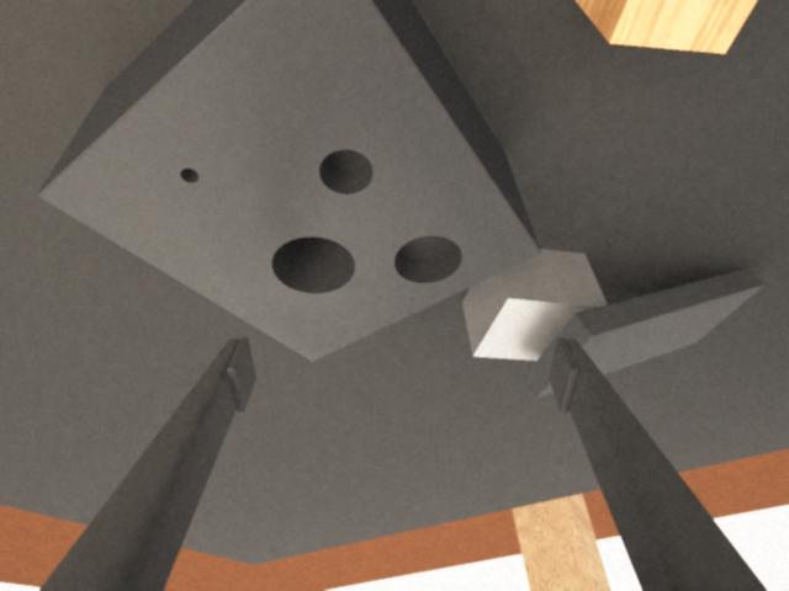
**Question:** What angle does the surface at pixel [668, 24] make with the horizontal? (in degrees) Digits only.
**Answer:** 0

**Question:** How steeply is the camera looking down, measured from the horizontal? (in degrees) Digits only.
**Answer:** 40

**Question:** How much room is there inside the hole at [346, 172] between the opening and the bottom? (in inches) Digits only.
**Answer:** 0.4

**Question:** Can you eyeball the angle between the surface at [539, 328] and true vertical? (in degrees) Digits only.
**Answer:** 90

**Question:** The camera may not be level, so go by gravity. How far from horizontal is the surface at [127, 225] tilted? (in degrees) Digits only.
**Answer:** 0

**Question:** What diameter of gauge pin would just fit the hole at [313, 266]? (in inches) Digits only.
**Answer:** 1.0

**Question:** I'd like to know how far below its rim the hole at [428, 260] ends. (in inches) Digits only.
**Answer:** 0.4

